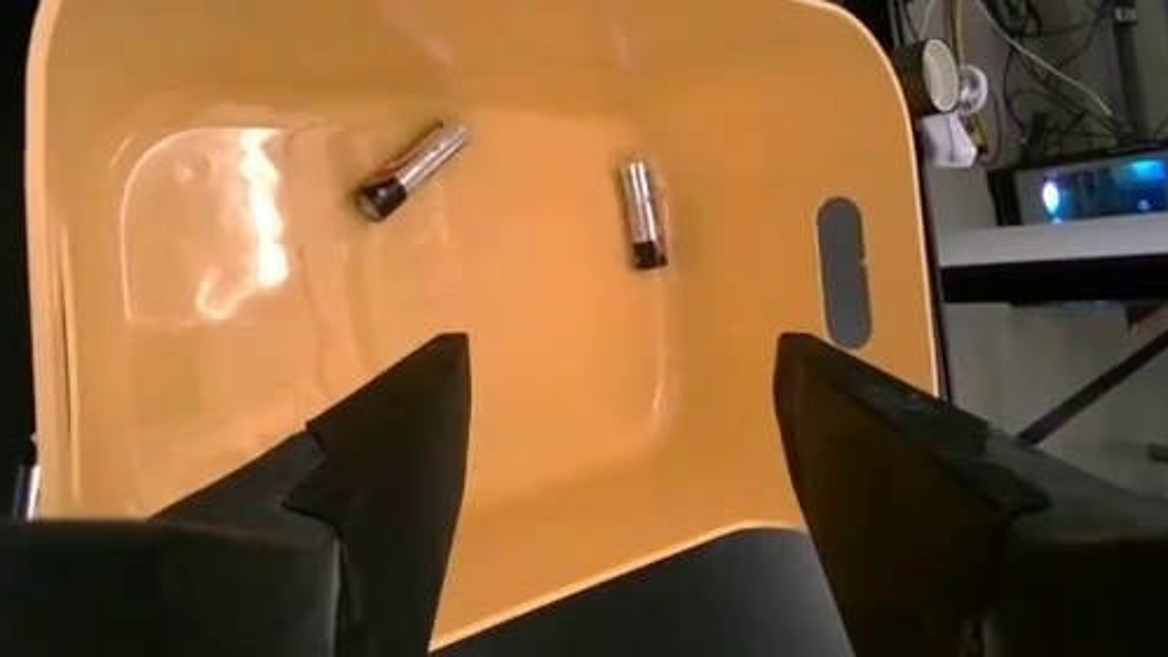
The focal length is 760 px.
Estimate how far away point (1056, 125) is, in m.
2.318
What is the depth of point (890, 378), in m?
0.088
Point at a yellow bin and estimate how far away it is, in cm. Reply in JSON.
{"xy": [299, 10], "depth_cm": 19.9}
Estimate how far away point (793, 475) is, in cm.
9.8
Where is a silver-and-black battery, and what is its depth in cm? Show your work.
Position in the image: (643, 210)
Edges: (636, 160), (651, 269)
Size in the image = √((651 − 636)² + (269 − 160)²) = 110 px
Real size ≈ 5.0 cm
Depth = focal length × real size ÷ size in the image = 760 × 5.0 ÷ 110 = 34.5 cm
